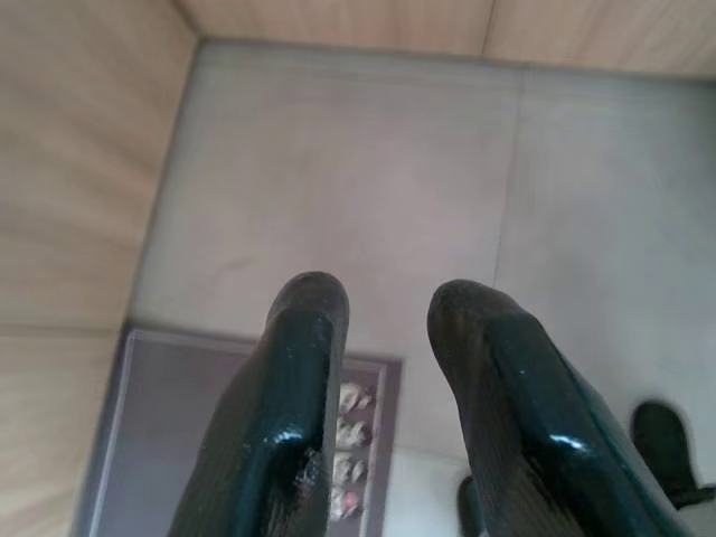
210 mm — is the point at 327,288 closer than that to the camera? Yes
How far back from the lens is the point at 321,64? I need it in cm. It's about 82.0 cm away.
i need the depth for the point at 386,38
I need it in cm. I'd estimate 74.6 cm.
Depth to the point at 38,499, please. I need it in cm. About 56.2 cm from the camera.
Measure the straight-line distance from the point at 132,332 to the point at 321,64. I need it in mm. I'd say 565 mm.
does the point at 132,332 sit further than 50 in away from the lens No
